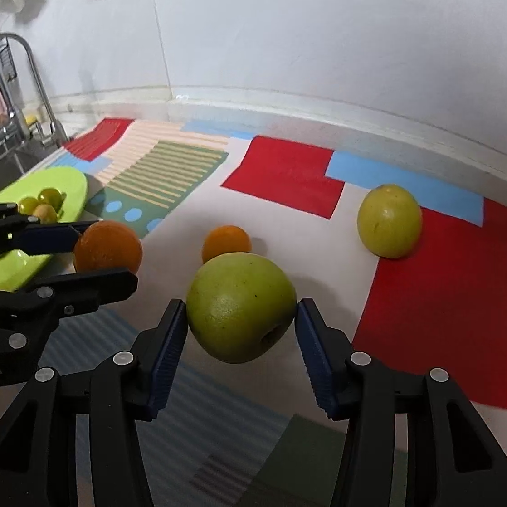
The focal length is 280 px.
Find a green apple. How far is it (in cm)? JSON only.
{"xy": [241, 299], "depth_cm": 10.0}
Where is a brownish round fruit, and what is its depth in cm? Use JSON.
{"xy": [107, 243], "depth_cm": 12.6}
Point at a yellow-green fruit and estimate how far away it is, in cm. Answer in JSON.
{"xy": [389, 215], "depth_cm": 16.0}
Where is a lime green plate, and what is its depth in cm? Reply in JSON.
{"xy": [9, 272], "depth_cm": 19.3}
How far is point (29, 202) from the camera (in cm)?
23.6
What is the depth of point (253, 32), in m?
0.24
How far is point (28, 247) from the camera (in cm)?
12.4
